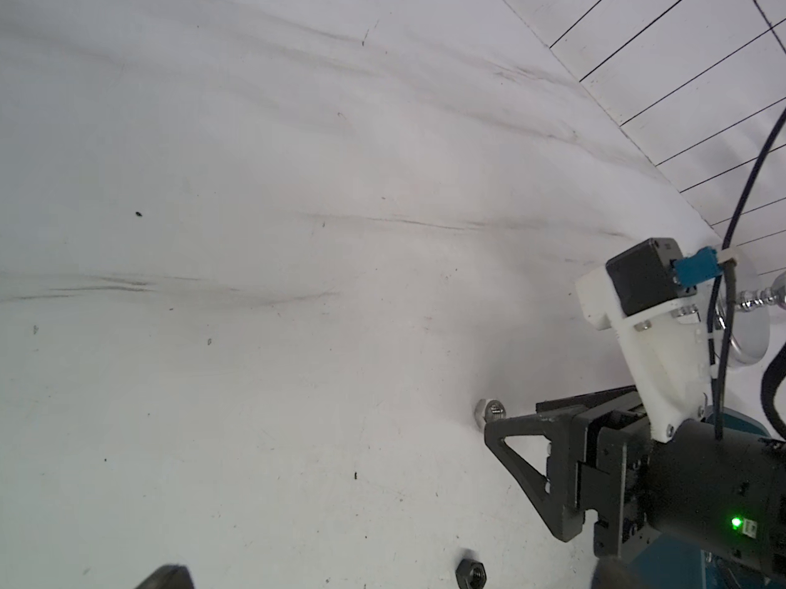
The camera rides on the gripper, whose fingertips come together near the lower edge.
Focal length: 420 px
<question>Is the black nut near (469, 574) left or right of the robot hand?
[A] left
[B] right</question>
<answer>[B] right</answer>
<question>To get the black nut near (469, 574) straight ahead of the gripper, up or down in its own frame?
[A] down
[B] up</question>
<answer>[A] down</answer>
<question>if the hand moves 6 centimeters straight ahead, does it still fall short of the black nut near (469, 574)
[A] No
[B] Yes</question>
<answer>[B] Yes</answer>
